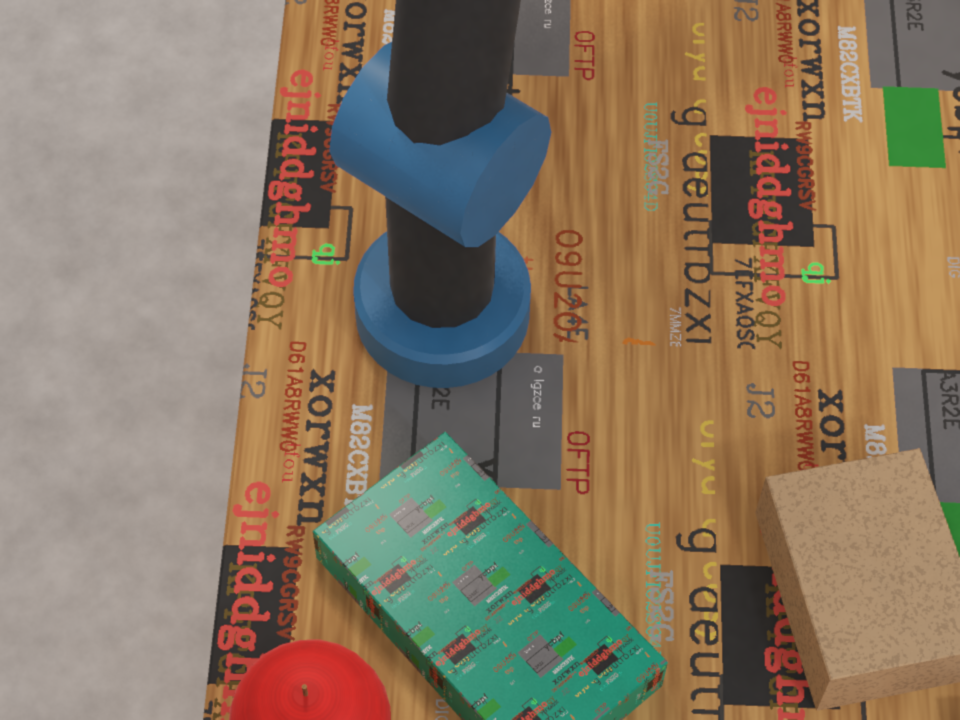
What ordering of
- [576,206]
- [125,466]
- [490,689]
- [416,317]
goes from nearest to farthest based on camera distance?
[490,689] < [416,317] < [576,206] < [125,466]

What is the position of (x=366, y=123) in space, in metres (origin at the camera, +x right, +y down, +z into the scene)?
(-0.057, -0.119, 1.001)

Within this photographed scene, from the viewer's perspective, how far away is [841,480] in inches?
42.17

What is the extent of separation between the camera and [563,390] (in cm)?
115.0

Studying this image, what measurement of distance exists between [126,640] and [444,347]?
3.337 feet

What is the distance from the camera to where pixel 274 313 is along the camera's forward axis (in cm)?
117.4

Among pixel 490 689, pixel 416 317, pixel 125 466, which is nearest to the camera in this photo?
pixel 490 689

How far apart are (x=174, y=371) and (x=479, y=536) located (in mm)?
1185

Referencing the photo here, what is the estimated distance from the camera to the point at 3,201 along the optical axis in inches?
90.90

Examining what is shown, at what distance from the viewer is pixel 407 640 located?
1.04 m

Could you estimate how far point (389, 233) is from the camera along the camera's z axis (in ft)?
3.56

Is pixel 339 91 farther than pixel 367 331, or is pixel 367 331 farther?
pixel 339 91

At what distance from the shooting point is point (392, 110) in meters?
0.99

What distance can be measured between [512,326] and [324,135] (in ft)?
0.65

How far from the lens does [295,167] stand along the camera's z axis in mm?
1228

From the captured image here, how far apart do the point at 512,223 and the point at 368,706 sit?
1.139 ft

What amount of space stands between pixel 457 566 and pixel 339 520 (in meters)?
0.07

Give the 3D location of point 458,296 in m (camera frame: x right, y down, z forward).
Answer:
(-0.012, -0.035, 1.103)

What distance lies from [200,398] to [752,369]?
1.12 metres

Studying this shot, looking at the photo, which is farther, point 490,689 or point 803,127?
point 803,127

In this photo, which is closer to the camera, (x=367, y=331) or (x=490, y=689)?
(x=490, y=689)

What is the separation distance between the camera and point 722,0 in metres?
1.30

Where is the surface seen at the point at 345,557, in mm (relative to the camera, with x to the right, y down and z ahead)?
(-71, 105, 1056)
